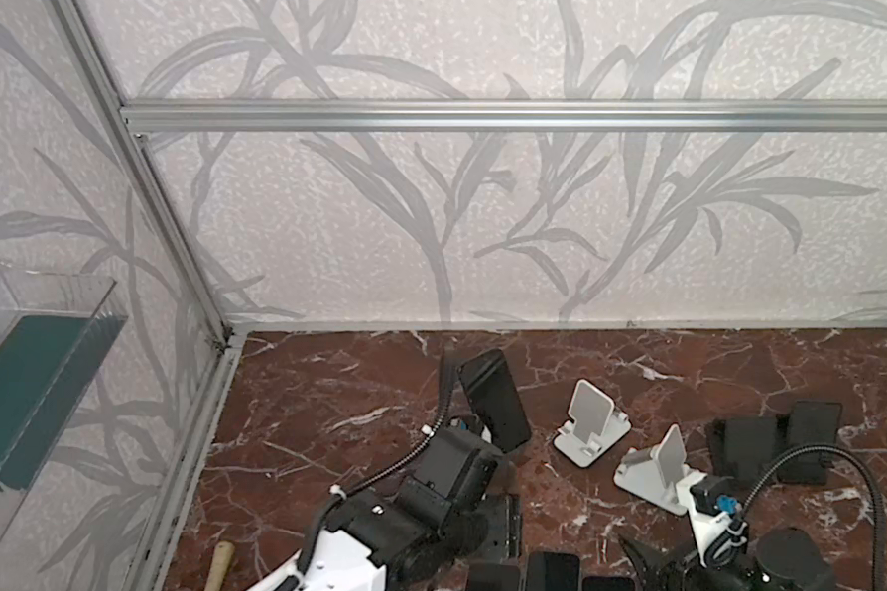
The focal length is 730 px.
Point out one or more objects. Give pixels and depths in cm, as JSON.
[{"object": "black phone on white stand", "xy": [555, 569], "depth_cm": 97.0}, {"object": "black phone stand", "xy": [741, 447], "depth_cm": 100.5}, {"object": "black stand", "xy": [811, 427], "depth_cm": 101.3}, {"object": "white phone stand back", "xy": [594, 424], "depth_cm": 103.6}]
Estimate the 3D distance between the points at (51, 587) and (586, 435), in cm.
69.8
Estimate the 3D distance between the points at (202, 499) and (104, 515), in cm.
12.1
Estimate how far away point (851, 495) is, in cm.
104.1
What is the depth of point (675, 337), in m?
1.240
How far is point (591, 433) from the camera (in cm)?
105.2
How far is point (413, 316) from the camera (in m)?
1.282
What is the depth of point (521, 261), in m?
1.190
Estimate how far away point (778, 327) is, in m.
1.262
